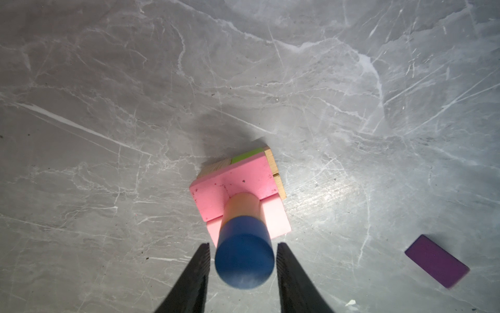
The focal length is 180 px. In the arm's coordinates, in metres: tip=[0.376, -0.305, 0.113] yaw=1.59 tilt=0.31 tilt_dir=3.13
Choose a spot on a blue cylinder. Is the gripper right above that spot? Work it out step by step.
Blue cylinder: pixel (244, 257)
Going straight down, the gripper lands at: (242, 255)
Error right in the image ~ 0.001 m
Error up in the image ~ 0.005 m
Image right, in the arm's axes = (cos(yaw), sin(yaw)) = (cos(1.59), sin(1.59)) = (-0.019, 1.000)
Image up, in the arm's axes = (-sin(yaw), cos(yaw)) = (-1.000, -0.019)
Move = error right * image right + error up * image up = 0.001 * (-0.019, 1.000) + 0.005 * (-1.000, -0.019) = (-0.005, 0.001) m
Goal = tip + move = (0.376, -0.305) + (-0.005, 0.001) = (0.371, -0.304) m
Distance to move = sqrt((-0.005)**2 + 0.001**2) = 0.005 m
Lined up (within 0.02 m)? 0.005 < 0.02, so yes
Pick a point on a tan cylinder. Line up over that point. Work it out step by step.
Tan cylinder: pixel (241, 204)
Going straight down, the gripper lands at: (242, 255)
Error right in the image ~ 0.000 m
Error up in the image ~ 0.018 m
Image right, in the arm's axes = (cos(yaw), sin(yaw)) = (cos(1.59), sin(1.59)) = (-0.019, 1.000)
Image up, in the arm's axes = (-sin(yaw), cos(yaw)) = (-1.000, -0.019)
Move = error right * image right + error up * image up = 0.000 * (-0.019, 1.000) + 0.018 * (-1.000, -0.019) = (-0.018, 0.000) m
Goal = tip + move = (0.376, -0.305) + (-0.018, 0.000) = (0.358, -0.305) m
Distance to move = sqrt((-0.018)**2 + 0.000**2) = 0.018 m
Lined up already (within 0.02 m)? 0.018 < 0.02, so yes
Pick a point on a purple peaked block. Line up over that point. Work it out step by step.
Purple peaked block: pixel (436, 261)
Going straight down, the gripper lands at: (242, 255)
Error right in the image ~ 0.216 m
Error up in the image ~ -0.073 m
Image right, in the arm's axes = (cos(yaw), sin(yaw)) = (cos(1.59), sin(1.59)) = (-0.019, 1.000)
Image up, in the arm's axes = (-sin(yaw), cos(yaw)) = (-1.000, -0.019)
Move = error right * image right + error up * image up = 0.216 * (-0.019, 1.000) + (-0.073) * (-1.000, -0.019) = (0.069, 0.217) m
Goal = tip + move = (0.376, -0.305) + (0.069, 0.217) = (0.445, -0.088) m
Distance to move = sqrt(0.069**2 + 0.217**2) = 0.228 m
Lined up already (within 0.02 m)? 0.228 >= 0.02, so no
